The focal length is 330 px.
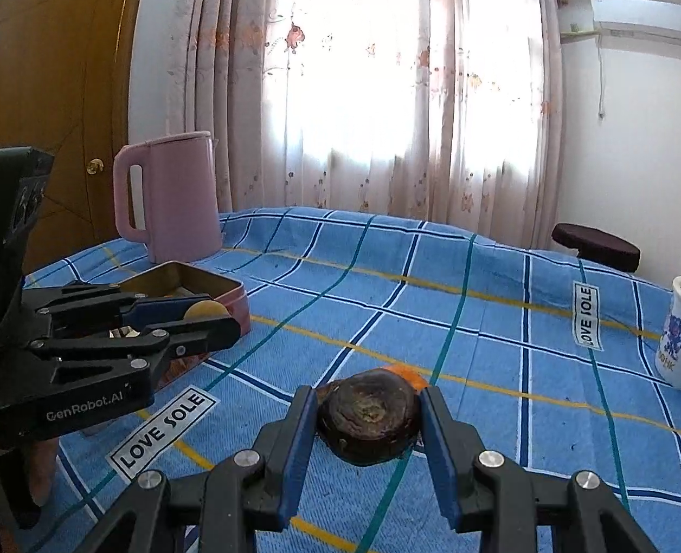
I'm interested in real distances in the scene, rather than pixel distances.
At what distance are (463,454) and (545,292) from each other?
1.105ft

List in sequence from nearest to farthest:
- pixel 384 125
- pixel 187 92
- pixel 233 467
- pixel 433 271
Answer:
pixel 233 467, pixel 433 271, pixel 187 92, pixel 384 125

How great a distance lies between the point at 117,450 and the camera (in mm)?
165

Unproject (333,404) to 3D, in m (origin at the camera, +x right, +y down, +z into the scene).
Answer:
(-0.003, 0.045, 0.110)

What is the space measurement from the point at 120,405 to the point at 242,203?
1.141 m

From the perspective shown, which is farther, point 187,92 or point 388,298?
point 187,92

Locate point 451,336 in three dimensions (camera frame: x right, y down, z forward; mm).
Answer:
(105, 56, 299)

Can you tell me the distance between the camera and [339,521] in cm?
13.6

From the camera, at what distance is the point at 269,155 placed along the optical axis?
44.13 inches

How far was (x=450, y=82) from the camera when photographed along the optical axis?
4.386 feet

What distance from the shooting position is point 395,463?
0.173 meters

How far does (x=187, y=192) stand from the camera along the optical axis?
1.602 ft

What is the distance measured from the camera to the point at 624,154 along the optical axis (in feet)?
5.065

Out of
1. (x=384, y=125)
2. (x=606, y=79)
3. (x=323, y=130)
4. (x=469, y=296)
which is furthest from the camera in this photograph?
(x=606, y=79)

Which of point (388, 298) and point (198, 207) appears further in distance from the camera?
point (198, 207)

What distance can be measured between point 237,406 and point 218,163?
3.333 feet

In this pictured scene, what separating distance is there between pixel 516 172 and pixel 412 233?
1.784 m

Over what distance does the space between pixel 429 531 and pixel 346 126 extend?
1.345m

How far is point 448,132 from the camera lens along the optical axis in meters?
1.436

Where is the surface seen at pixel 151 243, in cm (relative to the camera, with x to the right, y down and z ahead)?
(-32.2, -6.3, 50.1)

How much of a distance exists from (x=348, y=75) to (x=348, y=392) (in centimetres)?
133.7

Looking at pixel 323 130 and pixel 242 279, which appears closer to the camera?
pixel 242 279

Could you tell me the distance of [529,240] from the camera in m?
2.008
